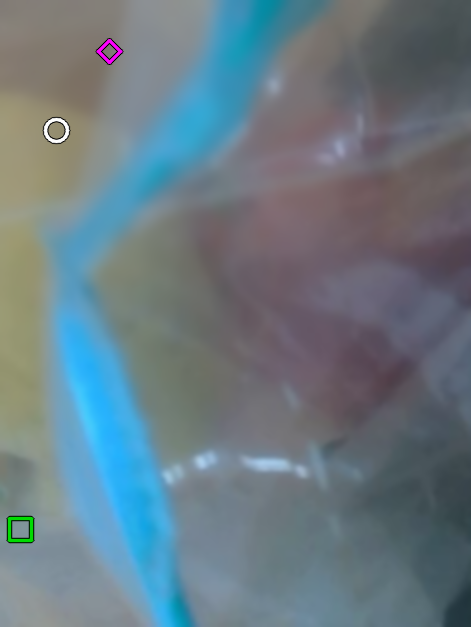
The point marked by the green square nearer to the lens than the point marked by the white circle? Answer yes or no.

No

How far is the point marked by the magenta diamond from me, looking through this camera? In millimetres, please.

Roughly 145 mm from the viewpoint.

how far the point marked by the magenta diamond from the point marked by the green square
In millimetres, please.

It's about 84 mm.

